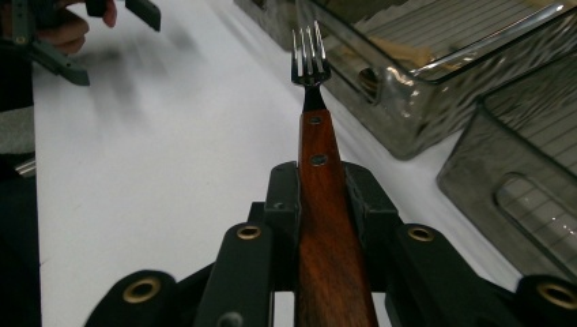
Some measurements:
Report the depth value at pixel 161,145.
10 inches.
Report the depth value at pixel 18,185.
12 inches.
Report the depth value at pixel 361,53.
8 inches.
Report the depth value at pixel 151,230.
8 inches.
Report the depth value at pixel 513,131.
5 inches.
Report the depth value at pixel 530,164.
5 inches.
